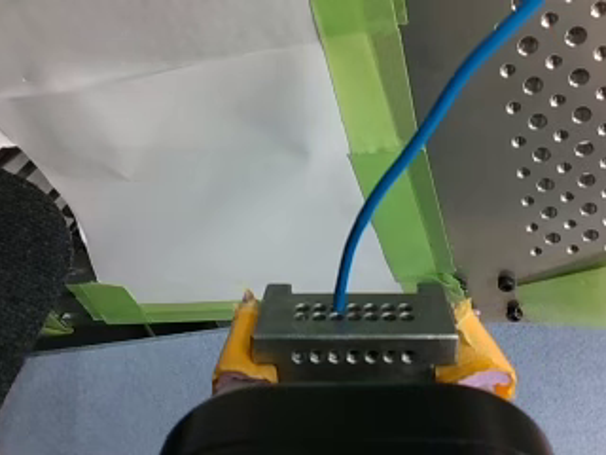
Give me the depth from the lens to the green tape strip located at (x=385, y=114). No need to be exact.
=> 12 in
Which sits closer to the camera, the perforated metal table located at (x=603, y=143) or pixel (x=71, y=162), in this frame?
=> the perforated metal table located at (x=603, y=143)
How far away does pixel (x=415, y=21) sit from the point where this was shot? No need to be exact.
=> 10 in
